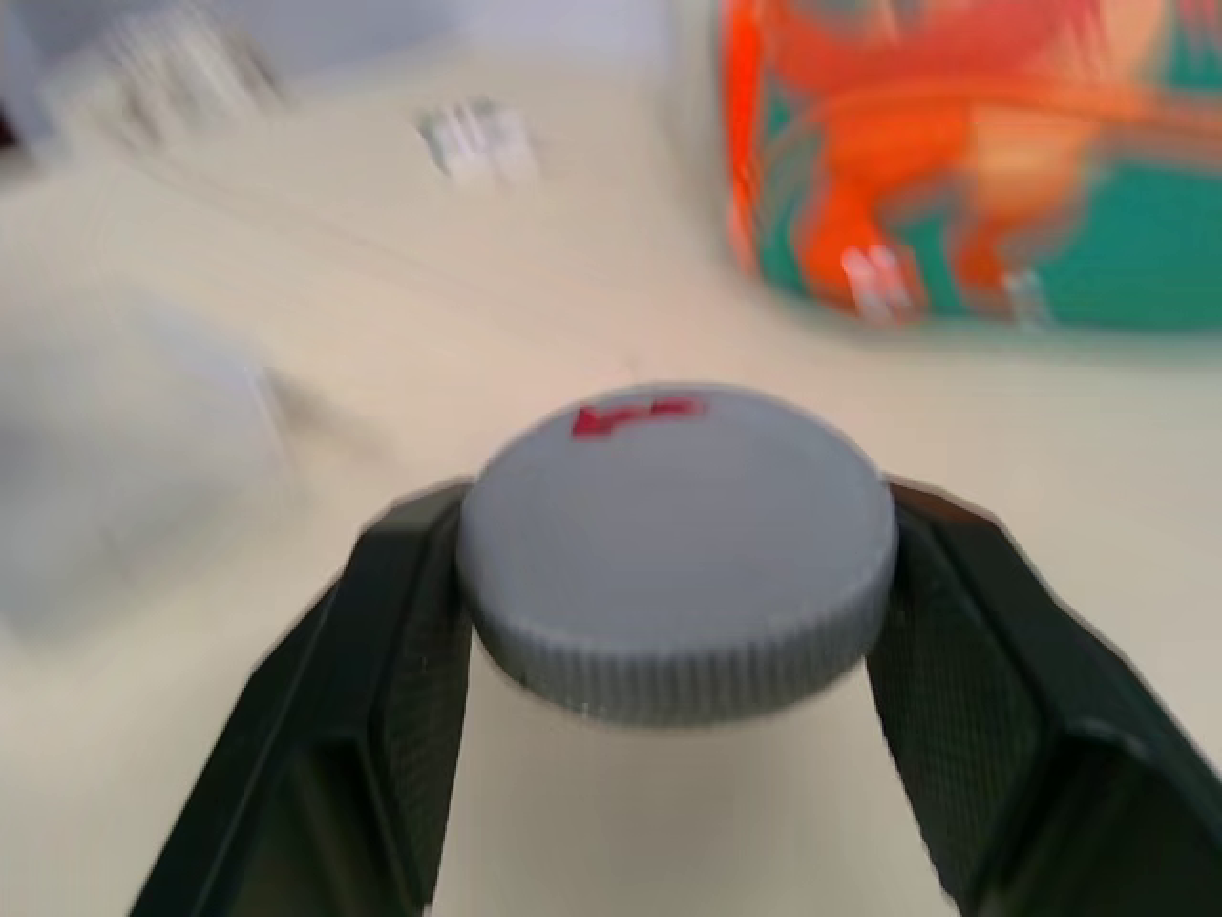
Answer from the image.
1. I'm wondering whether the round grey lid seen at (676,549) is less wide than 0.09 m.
yep
